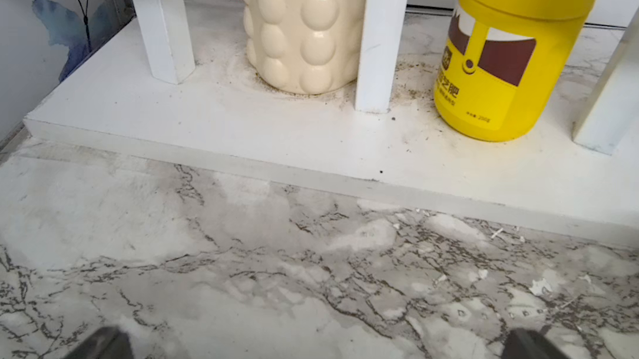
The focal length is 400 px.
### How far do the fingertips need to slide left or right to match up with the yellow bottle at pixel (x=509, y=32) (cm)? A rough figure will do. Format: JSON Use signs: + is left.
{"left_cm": -11}

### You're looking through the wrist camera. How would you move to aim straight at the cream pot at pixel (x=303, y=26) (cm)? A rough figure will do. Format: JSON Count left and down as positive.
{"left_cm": 1, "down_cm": -2}

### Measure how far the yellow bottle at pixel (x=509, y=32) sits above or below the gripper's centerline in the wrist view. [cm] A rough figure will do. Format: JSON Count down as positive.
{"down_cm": -3}

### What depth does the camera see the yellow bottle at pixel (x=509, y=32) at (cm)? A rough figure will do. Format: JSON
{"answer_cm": 22}

